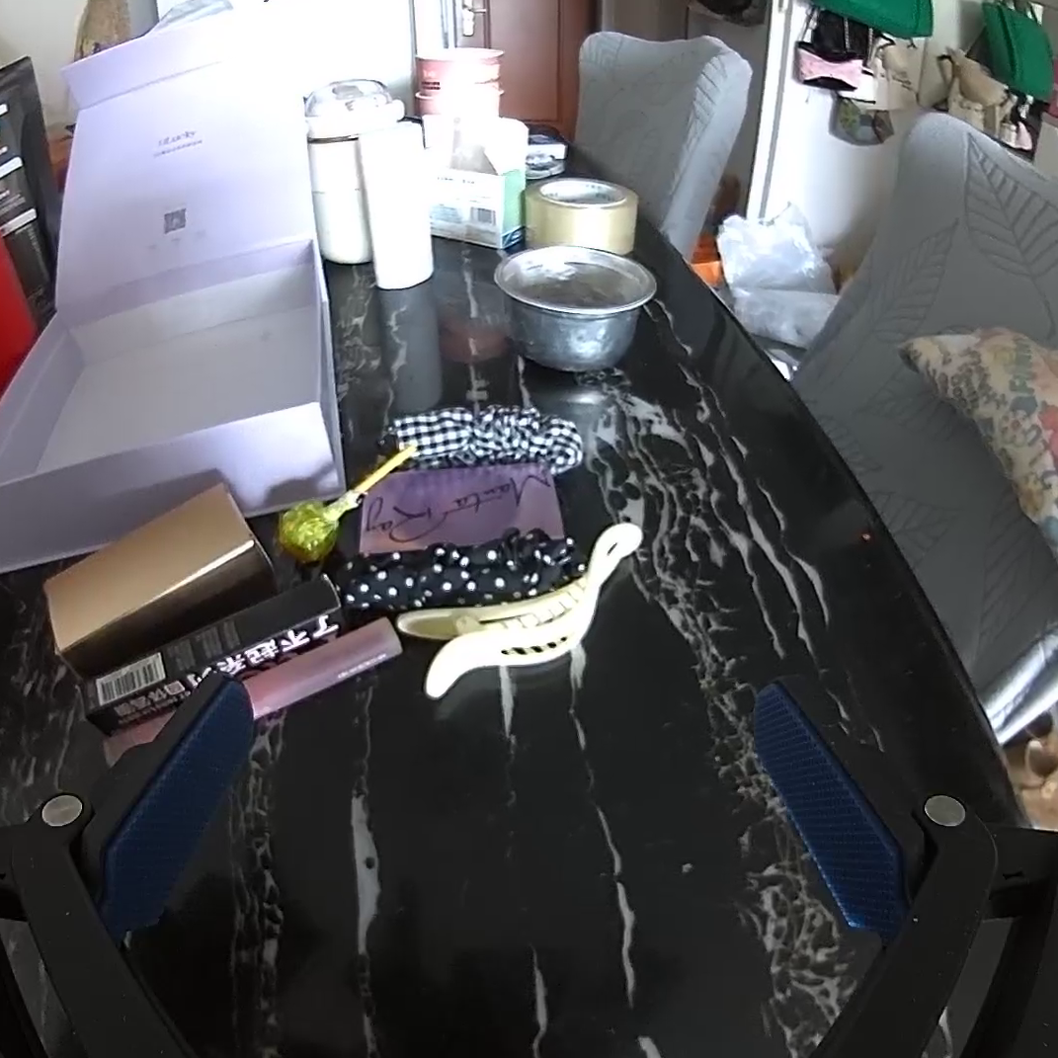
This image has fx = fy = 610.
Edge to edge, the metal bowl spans 80 millimetres.
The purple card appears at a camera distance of 276 millimetres.
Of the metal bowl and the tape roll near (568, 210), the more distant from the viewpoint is the tape roll.
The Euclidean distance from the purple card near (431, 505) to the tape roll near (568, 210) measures 330 millimetres.
